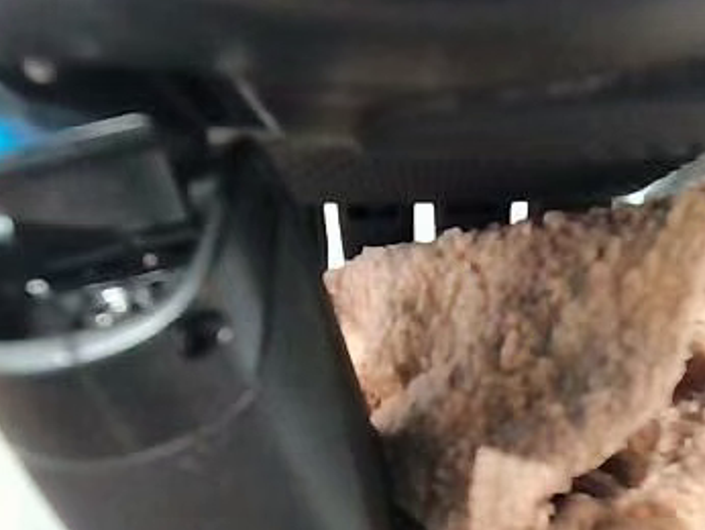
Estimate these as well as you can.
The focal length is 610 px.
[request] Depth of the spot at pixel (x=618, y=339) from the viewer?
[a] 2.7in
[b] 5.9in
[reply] a
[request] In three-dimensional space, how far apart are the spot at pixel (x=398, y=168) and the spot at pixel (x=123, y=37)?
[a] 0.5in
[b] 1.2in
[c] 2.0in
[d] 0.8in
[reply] b
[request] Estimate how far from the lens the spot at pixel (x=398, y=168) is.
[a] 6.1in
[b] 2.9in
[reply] b
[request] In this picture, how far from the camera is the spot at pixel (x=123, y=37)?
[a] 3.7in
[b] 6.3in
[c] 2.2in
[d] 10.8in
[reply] c
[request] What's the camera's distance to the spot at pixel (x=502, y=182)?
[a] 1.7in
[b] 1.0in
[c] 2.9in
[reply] c
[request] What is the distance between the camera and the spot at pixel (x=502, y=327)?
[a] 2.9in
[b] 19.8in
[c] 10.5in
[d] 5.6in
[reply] a
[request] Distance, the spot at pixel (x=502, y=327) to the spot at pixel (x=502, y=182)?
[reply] 0.7in
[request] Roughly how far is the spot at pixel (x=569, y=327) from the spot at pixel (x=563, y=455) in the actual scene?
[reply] 0.6in
